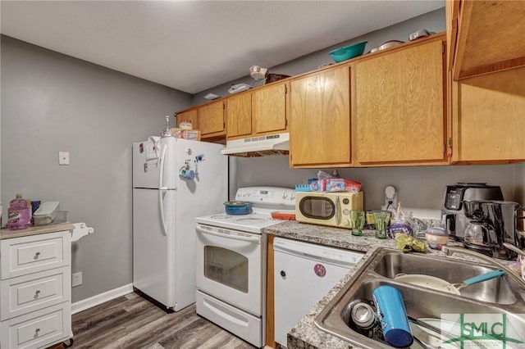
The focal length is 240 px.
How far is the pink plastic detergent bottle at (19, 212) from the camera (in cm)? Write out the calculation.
Edge pixels: (19, 194), (19, 229)
True span ≈ 25.1 cm
Span in the image = 229 - 194 = 35 px
Distance = focal length × true span / span in the image = 240 × 25.1 / 35 = 172.1 cm
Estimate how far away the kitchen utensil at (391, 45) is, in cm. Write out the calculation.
Edge pixels: (377, 48), (404, 41)
True span ≈ 17.0 cm
Span in the image = √((404 - 377)² + (48 - 41)²) = 28 px
Distance = focal length × true span / span in the image = 240 × 17.0 / 28 = 145.7 cm
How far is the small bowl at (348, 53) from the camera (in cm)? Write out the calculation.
Edge pixels: (328, 54), (367, 42)
True span ≈ 28.1 cm
Span in the image = √((367 - 328)² + (54 - 42)²) = 41 px
Distance = focal length × true span / span in the image = 240 × 28.1 / 41 = 164.5 cm
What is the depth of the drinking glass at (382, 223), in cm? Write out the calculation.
Edge pixels: (382, 211), (382, 239)
True span ≈ 17.2 cm
Span in the image = 239 - 211 = 28 px
Distance = focal length × true span / span in the image = 240 × 17.2 / 28 = 147.4 cm
